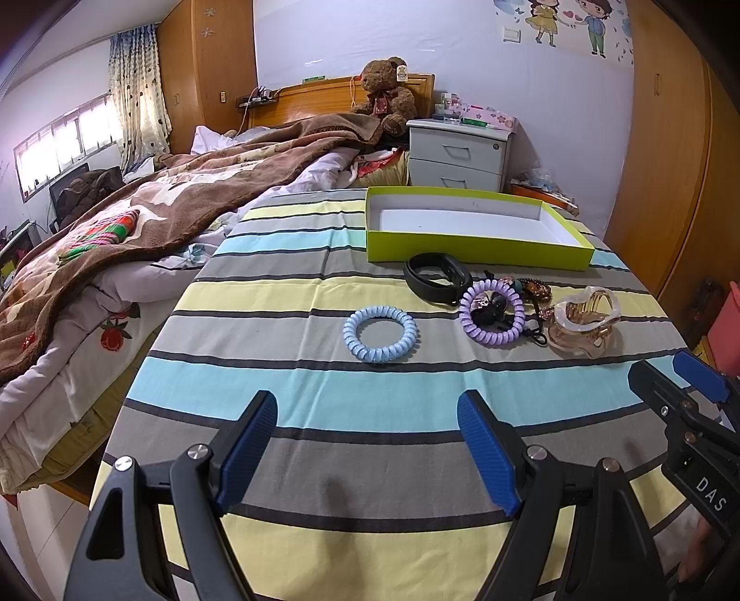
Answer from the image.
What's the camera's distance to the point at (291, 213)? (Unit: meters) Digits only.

0.388

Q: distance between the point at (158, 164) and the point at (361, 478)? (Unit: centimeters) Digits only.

252.2

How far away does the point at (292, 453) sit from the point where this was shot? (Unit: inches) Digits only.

5.7

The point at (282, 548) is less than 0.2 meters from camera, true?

yes

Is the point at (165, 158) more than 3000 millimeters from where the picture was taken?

no

